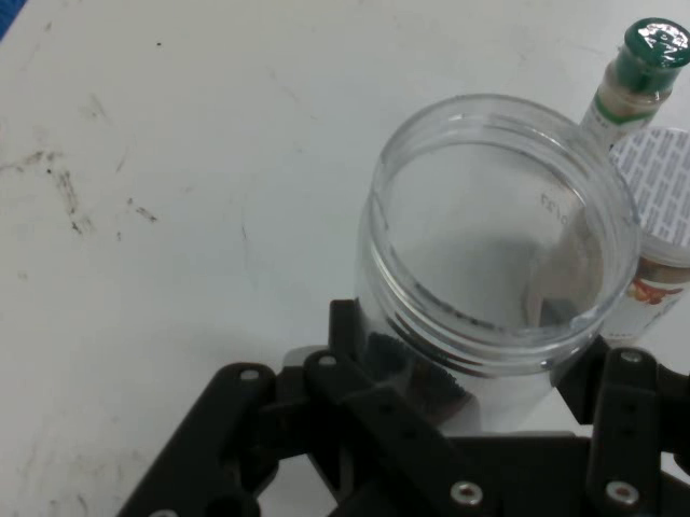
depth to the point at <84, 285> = 14.9 in
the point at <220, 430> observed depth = 4.7 in
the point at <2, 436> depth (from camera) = 13.1 in
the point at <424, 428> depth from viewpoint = 4.4 in
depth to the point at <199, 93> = 18.1 in
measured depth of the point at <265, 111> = 17.8 in
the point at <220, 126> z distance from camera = 17.5 in
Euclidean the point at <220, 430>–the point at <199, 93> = 14.9 in
